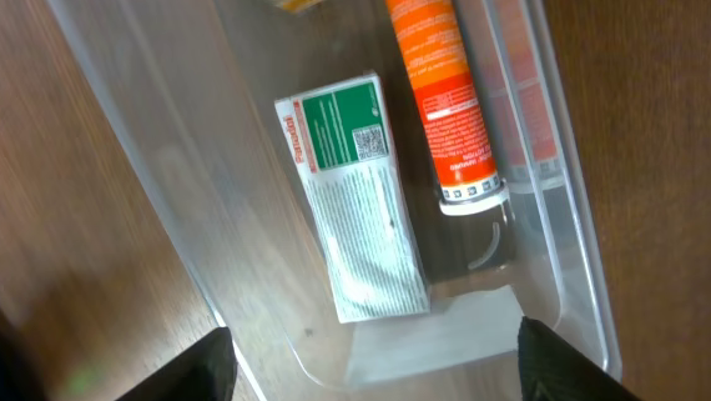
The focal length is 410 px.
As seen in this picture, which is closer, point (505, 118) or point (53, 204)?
point (505, 118)

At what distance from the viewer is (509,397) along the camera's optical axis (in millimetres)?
259

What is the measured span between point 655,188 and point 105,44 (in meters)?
0.313

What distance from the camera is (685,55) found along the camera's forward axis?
0.196 metres

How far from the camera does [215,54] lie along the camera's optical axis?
0.221 meters

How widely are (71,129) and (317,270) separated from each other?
0.561ft

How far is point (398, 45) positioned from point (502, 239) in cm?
12.1

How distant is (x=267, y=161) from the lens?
0.769 feet

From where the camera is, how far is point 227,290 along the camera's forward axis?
26.2 centimetres

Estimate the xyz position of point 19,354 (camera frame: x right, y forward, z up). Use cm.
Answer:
(-24.8, 29.8, -11.3)

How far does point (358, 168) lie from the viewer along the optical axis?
19.6 cm

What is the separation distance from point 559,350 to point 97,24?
266mm

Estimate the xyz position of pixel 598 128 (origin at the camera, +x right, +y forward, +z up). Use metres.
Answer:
(0.128, 0.210, 0.038)

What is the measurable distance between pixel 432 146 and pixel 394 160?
0.020 meters

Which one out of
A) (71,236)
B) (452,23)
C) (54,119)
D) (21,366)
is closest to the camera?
(452,23)

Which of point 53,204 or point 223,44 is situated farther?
point 53,204

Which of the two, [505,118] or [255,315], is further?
[255,315]

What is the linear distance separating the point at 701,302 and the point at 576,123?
133 mm

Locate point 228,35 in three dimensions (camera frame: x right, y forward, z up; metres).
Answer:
(-0.068, 0.217, 0.088)

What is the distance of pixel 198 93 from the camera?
22.8 cm

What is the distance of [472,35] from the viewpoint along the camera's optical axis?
0.656 feet

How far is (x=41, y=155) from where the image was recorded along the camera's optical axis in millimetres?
251

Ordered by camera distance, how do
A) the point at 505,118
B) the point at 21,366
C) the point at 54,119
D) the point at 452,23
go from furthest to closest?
the point at 21,366 > the point at 54,119 > the point at 505,118 > the point at 452,23
